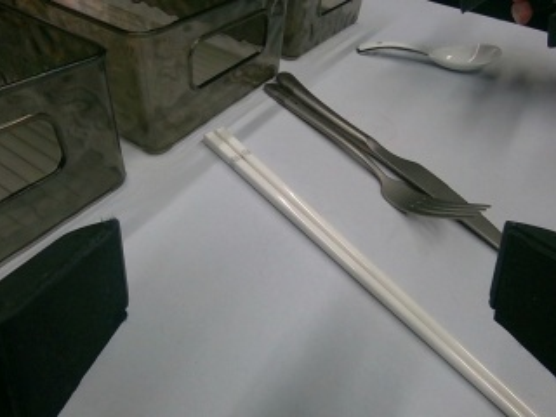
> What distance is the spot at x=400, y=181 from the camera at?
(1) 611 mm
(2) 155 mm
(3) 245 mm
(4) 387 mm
3
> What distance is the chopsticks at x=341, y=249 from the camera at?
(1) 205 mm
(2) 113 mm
1
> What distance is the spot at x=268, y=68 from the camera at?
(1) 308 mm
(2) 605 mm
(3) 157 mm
1
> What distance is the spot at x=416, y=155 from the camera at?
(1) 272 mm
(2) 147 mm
1
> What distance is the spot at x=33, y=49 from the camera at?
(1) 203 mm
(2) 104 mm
1
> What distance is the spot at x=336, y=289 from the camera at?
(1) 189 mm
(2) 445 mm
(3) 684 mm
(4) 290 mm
1
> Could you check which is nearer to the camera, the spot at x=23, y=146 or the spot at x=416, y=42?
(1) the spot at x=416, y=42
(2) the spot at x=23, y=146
2
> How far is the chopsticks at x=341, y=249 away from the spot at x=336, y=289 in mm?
25 mm
